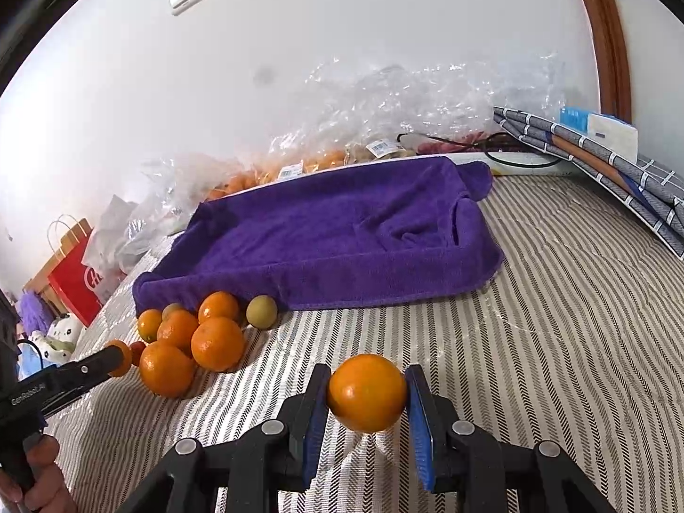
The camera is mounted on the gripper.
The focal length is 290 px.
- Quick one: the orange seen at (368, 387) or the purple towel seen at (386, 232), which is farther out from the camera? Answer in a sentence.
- That would be the purple towel.
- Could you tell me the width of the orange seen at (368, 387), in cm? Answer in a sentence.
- It measures about 2.9 cm.
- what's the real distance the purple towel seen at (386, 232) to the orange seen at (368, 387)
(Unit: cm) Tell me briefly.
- approx 17.6 cm
